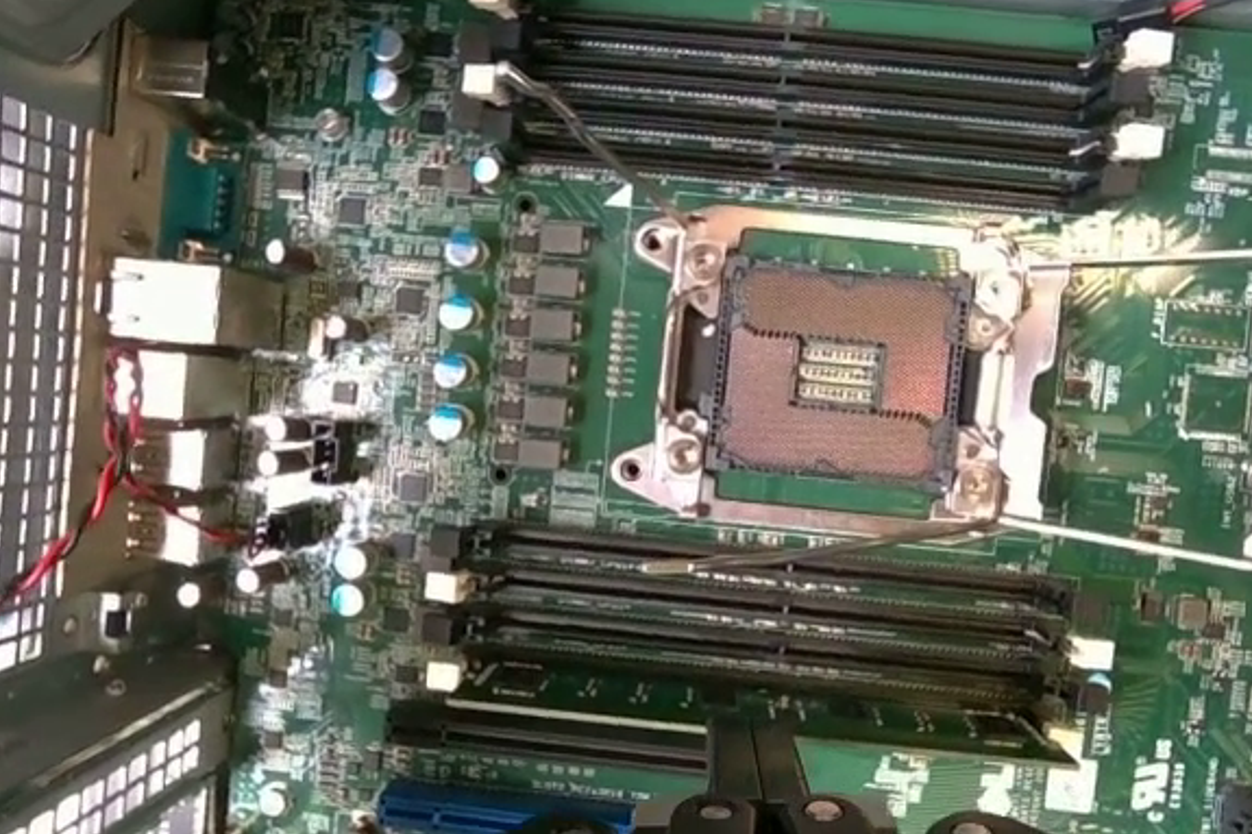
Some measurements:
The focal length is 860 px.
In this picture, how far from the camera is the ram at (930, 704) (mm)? Around 207 mm.
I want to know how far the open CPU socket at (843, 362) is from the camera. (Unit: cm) Maybe 20.8 cm.
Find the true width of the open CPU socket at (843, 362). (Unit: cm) Approximately 8.6 cm.
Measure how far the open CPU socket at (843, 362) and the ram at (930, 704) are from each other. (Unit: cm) Just about 8.5 cm.
